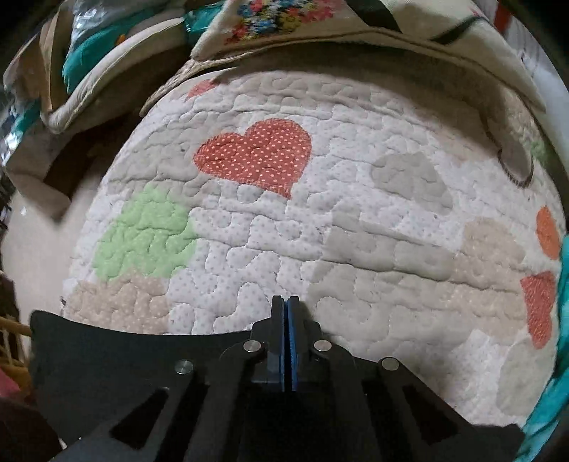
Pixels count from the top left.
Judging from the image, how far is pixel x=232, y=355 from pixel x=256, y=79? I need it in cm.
Around 23 cm, point to point.

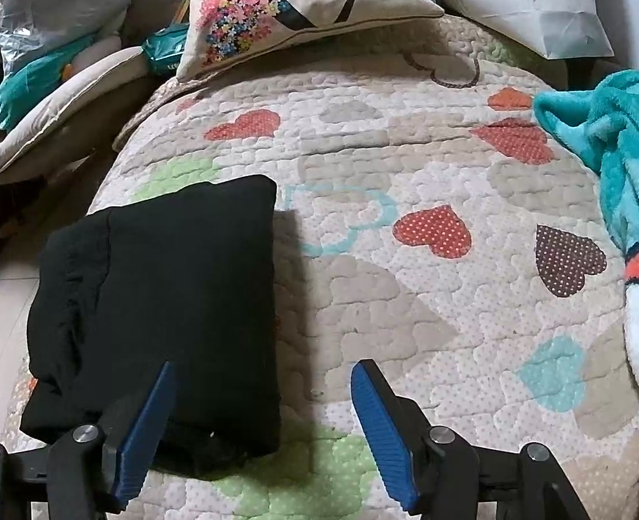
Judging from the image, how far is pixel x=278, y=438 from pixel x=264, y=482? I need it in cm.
Around 3 cm, point to point.

